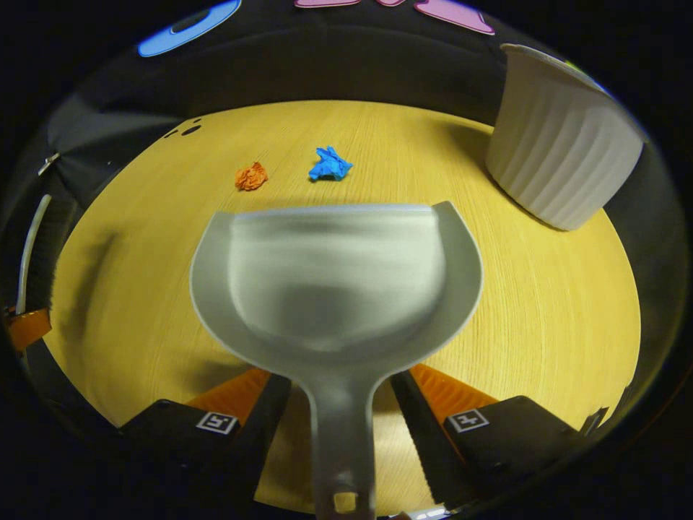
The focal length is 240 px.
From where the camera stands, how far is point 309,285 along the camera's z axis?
0.560 ft

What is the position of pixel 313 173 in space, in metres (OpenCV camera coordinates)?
(-0.035, -0.106, 0.233)

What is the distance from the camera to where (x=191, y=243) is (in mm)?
201

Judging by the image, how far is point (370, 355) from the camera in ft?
0.460

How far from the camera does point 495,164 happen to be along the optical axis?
22.5 centimetres

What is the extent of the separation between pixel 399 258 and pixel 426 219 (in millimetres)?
47

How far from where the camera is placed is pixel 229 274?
6.69 inches

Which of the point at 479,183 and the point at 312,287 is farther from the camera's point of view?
the point at 479,183

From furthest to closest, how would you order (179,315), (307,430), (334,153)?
(334,153) > (179,315) > (307,430)

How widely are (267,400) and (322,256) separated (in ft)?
0.406

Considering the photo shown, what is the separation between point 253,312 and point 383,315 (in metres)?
0.097

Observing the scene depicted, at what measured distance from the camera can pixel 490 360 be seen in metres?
0.140

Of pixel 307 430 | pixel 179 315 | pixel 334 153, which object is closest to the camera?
pixel 307 430

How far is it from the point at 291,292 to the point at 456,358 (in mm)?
137

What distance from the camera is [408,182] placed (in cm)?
24.3

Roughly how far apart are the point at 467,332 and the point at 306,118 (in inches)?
17.09

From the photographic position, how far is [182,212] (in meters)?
0.225

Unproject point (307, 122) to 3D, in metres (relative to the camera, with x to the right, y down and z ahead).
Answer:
(-0.064, -0.269, 0.329)

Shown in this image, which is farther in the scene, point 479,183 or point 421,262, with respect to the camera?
point 479,183

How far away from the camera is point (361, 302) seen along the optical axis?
0.165m

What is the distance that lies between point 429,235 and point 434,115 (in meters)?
0.393

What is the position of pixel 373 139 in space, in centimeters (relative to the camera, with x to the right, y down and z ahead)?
(4.1, -20.2, 29.5)

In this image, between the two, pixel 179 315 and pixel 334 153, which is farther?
pixel 334 153
